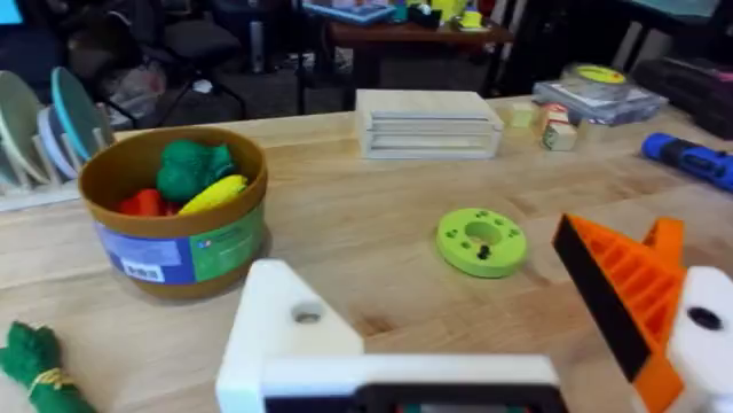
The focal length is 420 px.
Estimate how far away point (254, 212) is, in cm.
33.6
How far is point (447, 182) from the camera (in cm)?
52.5
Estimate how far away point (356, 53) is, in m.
1.524
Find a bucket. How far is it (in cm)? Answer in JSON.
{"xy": [184, 254], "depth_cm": 30.9}
